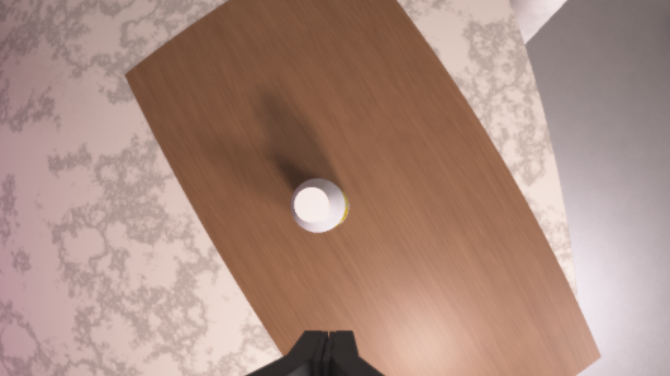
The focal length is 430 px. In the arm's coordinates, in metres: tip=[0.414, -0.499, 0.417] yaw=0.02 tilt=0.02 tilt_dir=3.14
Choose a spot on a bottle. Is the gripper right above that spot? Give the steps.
Bottle: at (319, 205)
Spot straight below the gripper: (356, 253)
Error right in the picture ≈ -0.028 m
Error up in the picture ≈ 0.055 m
Picture right, in the arm's axes = (cos(yaw), sin(yaw)) = (cos(0.02), sin(0.02)) = (1.000, 0.020)
Picture up, in the arm's axes = (-sin(yaw), cos(yaw)) = (-0.020, 1.000)
Move = error right × picture right + error up × picture up = -0.028 × (1.000, 0.020) + 0.055 × (-0.020, 1.000) = (-0.029, 0.054) m
Goal = tip + move = (0.414, -0.499) + (-0.029, 0.054) = (0.385, -0.445) m
Distance to move = √((-0.029)² + 0.054²) = 0.061 m
Lined up (within 0.02 m)? 0.061 ≥ 0.02, so no
